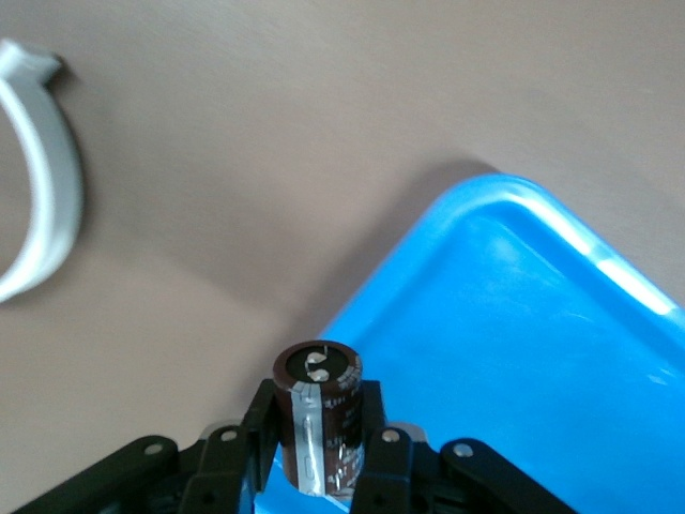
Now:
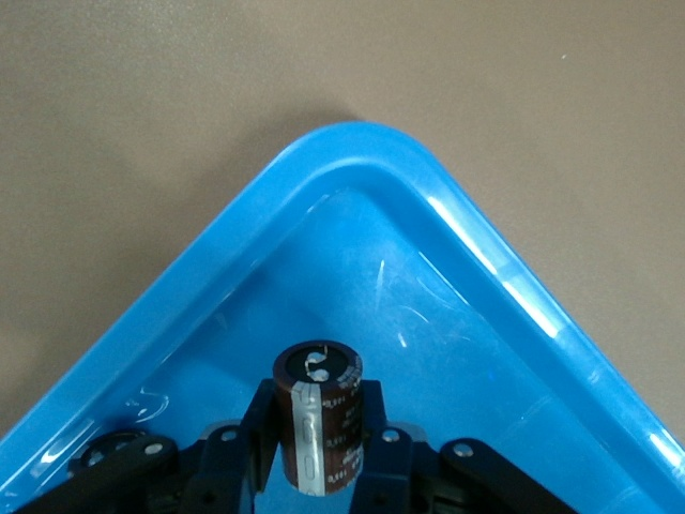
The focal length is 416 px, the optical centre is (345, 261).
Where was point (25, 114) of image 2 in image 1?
[257, 190]
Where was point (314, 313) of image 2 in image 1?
[457, 305]
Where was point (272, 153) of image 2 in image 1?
[420, 194]
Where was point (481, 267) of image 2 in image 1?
[590, 264]
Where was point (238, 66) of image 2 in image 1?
[392, 137]
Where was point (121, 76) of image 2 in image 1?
[315, 156]
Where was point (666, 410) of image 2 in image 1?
out of view
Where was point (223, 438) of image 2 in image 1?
on the gripper
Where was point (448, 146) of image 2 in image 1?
[555, 170]
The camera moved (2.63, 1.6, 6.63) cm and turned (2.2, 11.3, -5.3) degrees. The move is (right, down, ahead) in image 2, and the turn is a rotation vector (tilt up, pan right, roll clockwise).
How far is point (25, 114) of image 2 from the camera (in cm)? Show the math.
Same point in image 1: (257, 190)
Lens distortion: small
Corrected for the turn = (257, 190) rotated by (-2.2, -11.3, 5.3) degrees = (174, 190)
Parallax in x = 174 − 25 = 149 px
Pixels from centre = 174 − 345 = -171 px
Depth = (focal length × move right − pixels from centre × move ahead) ÷ parallax = (416 × 2.63 − (-171) × 6.63) ÷ 149 = (1094.08 − (-1133.73)) ÷ 149 = 2227.81 ÷ 149 = 15.0 cm
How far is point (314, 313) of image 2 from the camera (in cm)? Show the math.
Same point in image 1: (457, 305)
Lens distortion: small
Corrected for the turn = (457, 305) rotated by (-2.2, -11.3, 5.3) degrees = (368, 326)
Parallax in x = 368 − 314 = 54 px
Pixels from centre = 368 − 345 = 23 px
Depth = (focal length × move right − pixels from centre × move ahead) ÷ parallax = (416 × 2.63 − 23 × 6.63) ÷ 54 = (1094.08 − 152.49) ÷ 54 = 941.59 ÷ 54 = 17.4 cm
